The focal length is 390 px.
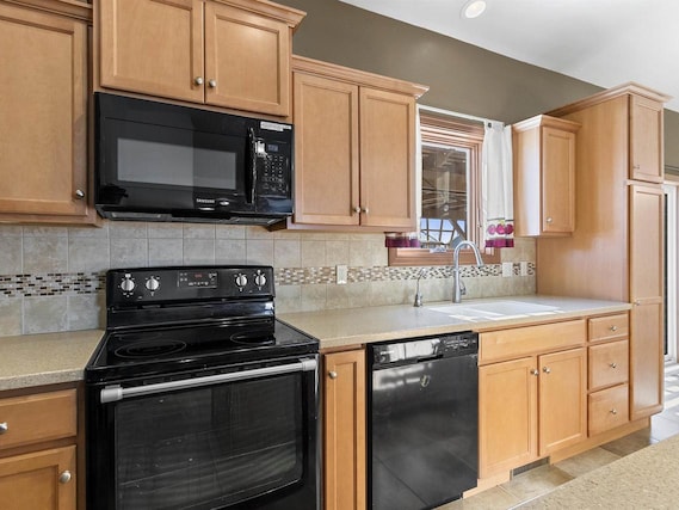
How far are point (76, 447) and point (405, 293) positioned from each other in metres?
1.90

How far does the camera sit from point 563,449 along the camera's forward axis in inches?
94.1

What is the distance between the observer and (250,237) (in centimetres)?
206

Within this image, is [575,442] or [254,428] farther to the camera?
[575,442]

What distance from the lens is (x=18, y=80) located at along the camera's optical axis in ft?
4.41

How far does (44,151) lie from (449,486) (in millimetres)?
2226

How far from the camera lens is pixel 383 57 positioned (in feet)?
8.21

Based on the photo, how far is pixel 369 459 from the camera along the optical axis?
1.66 metres

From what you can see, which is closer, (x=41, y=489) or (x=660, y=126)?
(x=41, y=489)

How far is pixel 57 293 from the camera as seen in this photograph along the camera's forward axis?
1.66 m

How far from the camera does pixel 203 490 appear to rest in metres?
1.30

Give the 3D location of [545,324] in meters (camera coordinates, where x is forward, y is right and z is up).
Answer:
(2.19, 1.13, -0.38)

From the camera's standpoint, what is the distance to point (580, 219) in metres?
2.93

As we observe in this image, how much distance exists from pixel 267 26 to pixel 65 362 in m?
1.56

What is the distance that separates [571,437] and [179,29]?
2927 millimetres

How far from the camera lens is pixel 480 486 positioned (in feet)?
6.78

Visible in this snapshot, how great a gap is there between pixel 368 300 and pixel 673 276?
4.00 metres

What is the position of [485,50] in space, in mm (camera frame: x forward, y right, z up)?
(2930, 1076, 1514)

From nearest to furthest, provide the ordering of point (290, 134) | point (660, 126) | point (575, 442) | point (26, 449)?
point (26, 449) → point (290, 134) → point (575, 442) → point (660, 126)

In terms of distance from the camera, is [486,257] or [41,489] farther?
[486,257]

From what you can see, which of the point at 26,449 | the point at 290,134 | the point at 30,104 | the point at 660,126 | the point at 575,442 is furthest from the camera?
the point at 660,126

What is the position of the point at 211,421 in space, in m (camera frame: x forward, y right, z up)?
(1.31, -0.44, -0.56)

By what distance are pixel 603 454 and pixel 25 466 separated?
300cm
